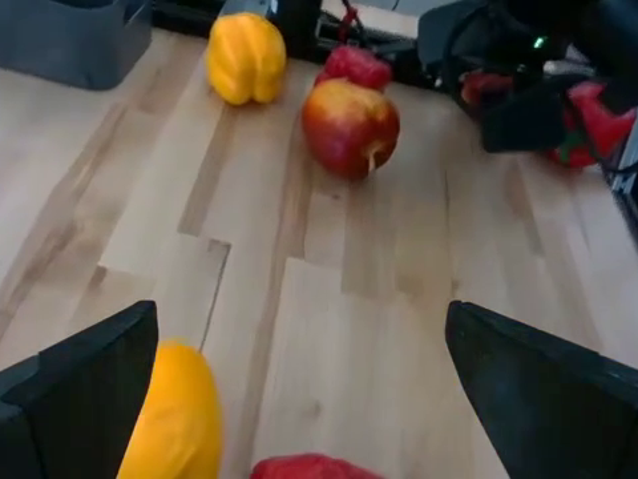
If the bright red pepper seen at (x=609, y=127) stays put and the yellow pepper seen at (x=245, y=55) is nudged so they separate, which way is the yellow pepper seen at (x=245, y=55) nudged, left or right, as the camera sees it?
left
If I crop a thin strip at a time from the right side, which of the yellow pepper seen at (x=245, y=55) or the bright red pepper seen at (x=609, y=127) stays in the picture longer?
the yellow pepper
